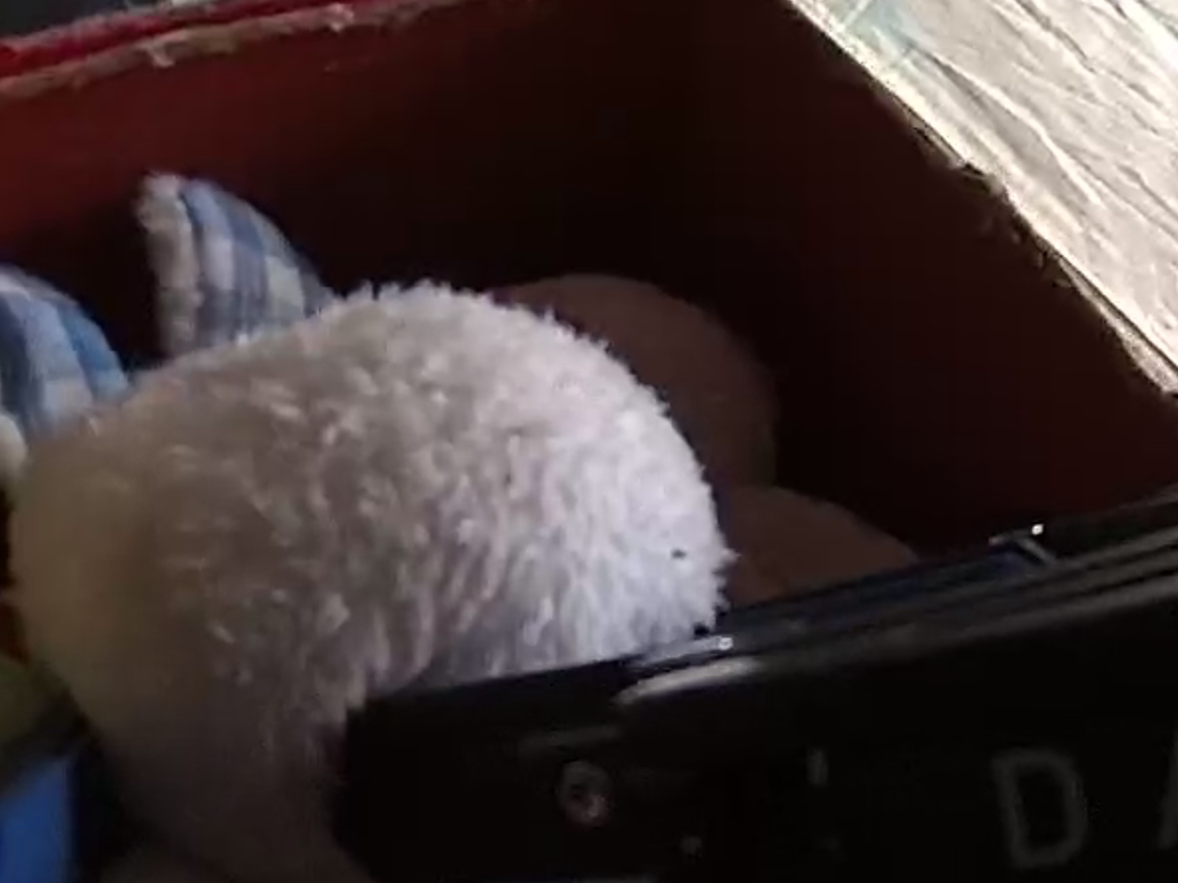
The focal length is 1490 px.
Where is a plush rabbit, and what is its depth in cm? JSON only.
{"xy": [421, 487], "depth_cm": 13.8}
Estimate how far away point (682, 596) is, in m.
0.150
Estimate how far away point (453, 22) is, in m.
0.227
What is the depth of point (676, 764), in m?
0.076
